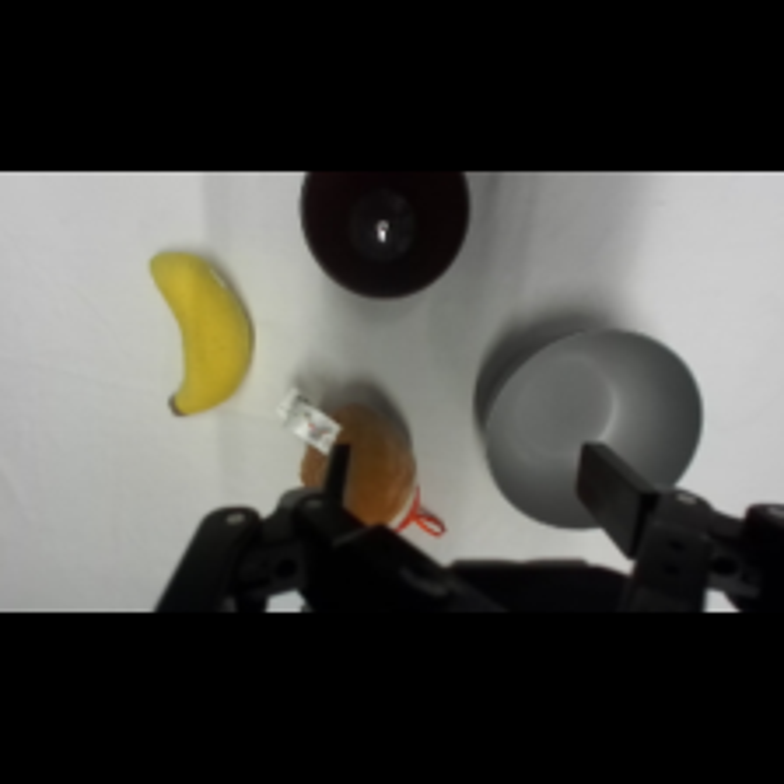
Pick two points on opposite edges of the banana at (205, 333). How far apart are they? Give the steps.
Physical size ≈ 12.5 cm
Opposite edges: (194, 256), (217, 405)
Apparent size = √((217 − 194)² + (405 − 256)²) = 151 px
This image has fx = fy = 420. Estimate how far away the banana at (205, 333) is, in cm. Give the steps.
Distance = focal length × physical size ÷ apparent size = 420 × 12.5 ÷ 151 = 34.8 cm
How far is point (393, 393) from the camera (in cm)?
40.3
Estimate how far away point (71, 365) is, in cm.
39.1
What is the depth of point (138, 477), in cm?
42.6
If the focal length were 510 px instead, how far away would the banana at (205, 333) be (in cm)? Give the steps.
Distance = focal length × physical size ÷ apparent size = 510 × 12.5 ÷ 151 = 42.2 cm
